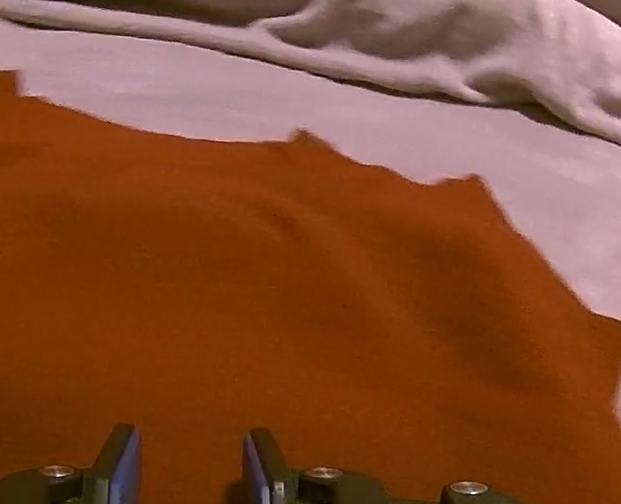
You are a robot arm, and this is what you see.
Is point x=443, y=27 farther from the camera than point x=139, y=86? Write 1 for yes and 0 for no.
1

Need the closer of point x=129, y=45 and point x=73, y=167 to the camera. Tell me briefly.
Point x=73, y=167 is closest.

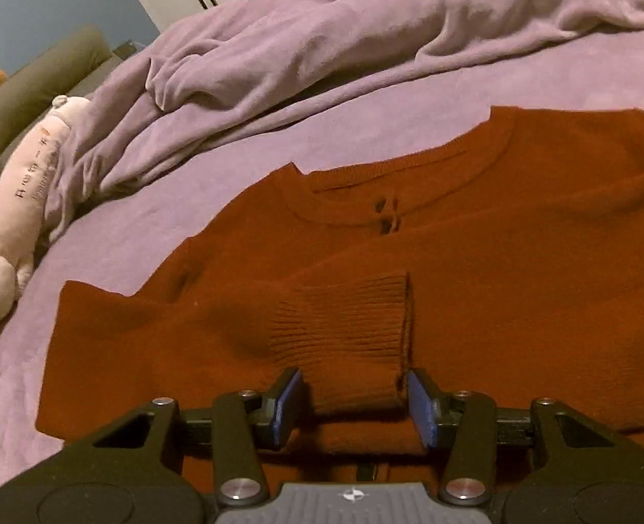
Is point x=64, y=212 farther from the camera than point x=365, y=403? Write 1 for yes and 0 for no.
1

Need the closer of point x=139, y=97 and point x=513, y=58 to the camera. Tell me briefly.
Point x=513, y=58 is closest.

